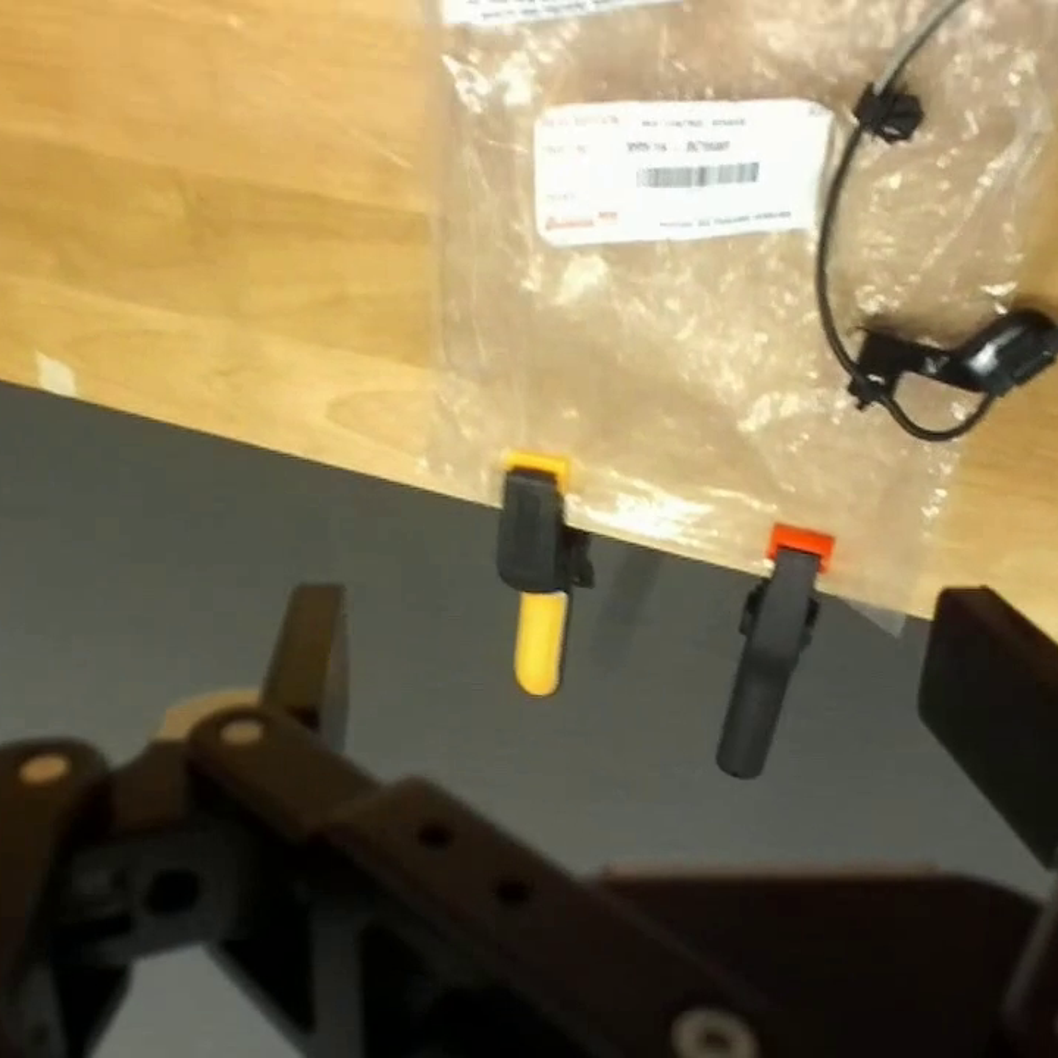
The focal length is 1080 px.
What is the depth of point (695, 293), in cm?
44.6
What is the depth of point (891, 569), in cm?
48.8
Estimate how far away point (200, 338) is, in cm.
56.4
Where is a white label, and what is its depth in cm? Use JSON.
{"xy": [654, 171], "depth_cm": 41.5}
